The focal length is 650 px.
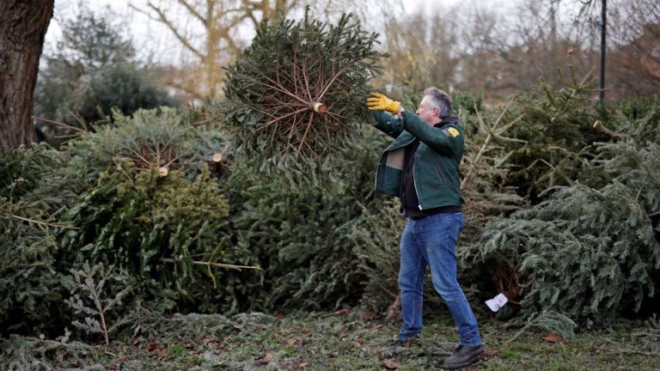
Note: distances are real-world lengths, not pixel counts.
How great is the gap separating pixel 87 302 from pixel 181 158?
7.20ft

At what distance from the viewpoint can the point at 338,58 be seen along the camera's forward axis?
4.45m

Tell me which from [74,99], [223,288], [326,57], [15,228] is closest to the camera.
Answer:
[326,57]

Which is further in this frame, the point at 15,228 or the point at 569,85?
the point at 569,85

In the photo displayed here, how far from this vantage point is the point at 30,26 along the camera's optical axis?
686cm

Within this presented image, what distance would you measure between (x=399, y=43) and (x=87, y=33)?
7369 mm

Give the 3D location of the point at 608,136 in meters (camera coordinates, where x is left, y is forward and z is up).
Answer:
(-2.95, 6.84, 0.51)

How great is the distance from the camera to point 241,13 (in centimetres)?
1473

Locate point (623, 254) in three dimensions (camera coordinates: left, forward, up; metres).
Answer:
(-2.36, 5.21, -0.56)

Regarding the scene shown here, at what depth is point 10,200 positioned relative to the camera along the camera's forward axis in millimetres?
5402

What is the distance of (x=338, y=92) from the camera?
14.6 ft

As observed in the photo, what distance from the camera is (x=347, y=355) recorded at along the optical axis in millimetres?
5020

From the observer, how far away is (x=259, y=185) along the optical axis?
6.91m

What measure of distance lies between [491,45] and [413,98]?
41.2 ft

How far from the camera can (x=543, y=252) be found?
17.8ft

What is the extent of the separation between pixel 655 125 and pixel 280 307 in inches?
167

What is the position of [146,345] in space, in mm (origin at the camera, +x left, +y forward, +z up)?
(1549, 5465, -1353)

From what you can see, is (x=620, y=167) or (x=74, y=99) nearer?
(x=620, y=167)

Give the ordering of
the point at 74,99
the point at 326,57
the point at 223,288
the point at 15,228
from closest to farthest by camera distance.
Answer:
the point at 326,57
the point at 15,228
the point at 223,288
the point at 74,99

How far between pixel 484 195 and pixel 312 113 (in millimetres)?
2322

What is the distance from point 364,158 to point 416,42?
991 cm

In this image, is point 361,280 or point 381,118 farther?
point 361,280

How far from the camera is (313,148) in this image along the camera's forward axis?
4504mm
